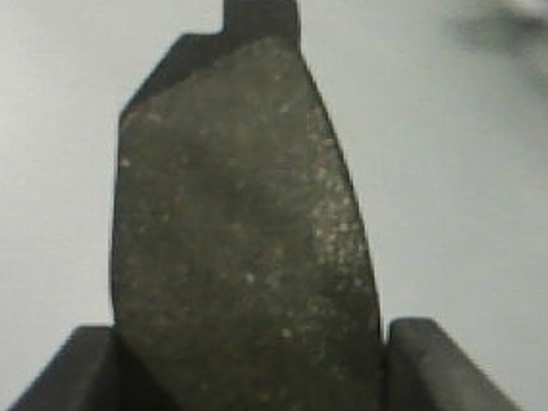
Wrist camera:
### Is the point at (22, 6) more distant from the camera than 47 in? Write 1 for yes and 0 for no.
1

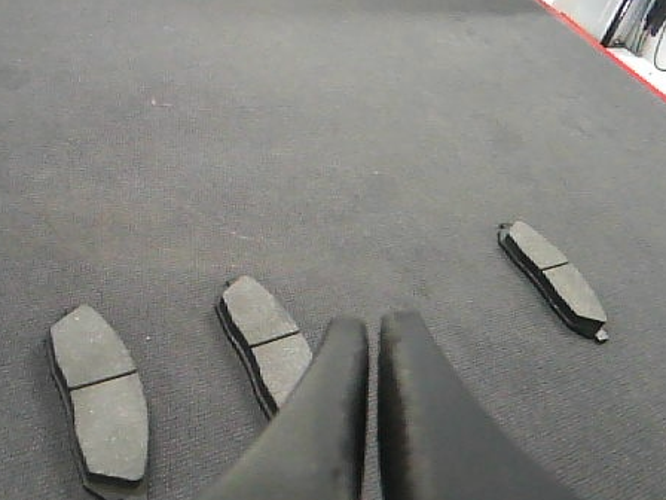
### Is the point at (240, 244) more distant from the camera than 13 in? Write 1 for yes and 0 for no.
1

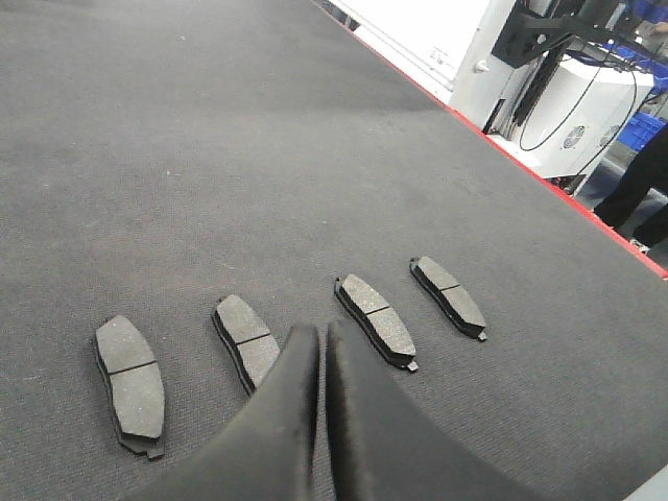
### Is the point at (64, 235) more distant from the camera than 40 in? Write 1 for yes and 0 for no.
0

